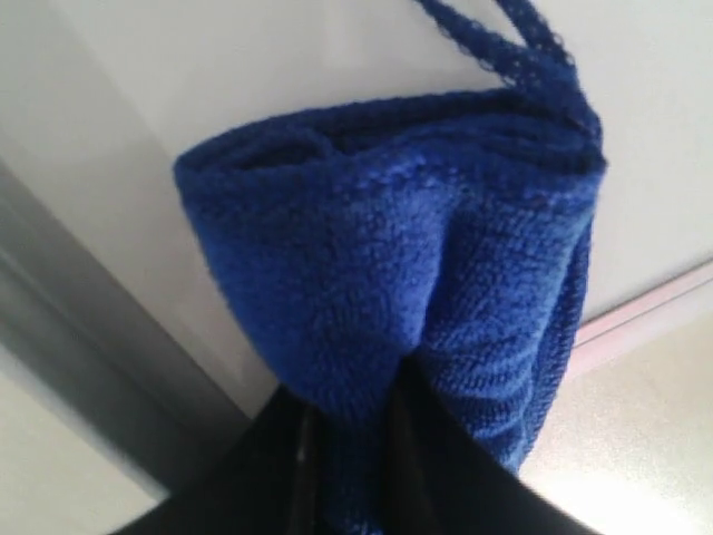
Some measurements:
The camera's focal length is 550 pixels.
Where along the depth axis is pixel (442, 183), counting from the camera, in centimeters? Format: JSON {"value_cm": 8.7}
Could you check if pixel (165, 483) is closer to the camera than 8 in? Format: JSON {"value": true}
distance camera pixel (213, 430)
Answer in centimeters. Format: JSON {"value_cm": 12.3}
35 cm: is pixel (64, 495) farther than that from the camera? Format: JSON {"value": false}
